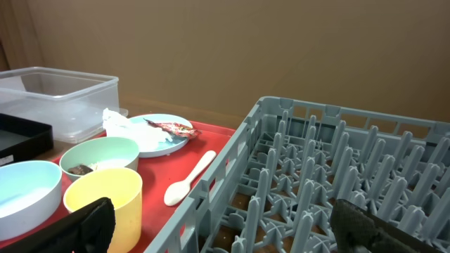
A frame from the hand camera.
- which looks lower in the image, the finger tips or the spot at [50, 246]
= the spot at [50, 246]
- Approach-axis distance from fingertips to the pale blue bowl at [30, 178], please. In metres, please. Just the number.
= 0.21
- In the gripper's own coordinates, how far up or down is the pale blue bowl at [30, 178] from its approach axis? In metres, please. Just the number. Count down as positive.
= 0.14
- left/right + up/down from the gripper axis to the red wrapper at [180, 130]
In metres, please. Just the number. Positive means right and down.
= [-0.10, 0.15]
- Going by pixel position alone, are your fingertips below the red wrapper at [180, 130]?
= yes
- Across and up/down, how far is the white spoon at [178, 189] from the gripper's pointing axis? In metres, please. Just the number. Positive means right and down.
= [-0.07, 0.17]
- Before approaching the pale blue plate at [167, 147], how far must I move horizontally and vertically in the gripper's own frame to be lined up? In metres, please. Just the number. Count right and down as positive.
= [-0.12, 0.17]
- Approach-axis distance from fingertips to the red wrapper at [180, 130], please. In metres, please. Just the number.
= 0.38
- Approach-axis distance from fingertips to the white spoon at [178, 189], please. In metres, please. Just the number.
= 0.22
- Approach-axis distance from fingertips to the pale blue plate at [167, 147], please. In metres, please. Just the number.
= 0.34
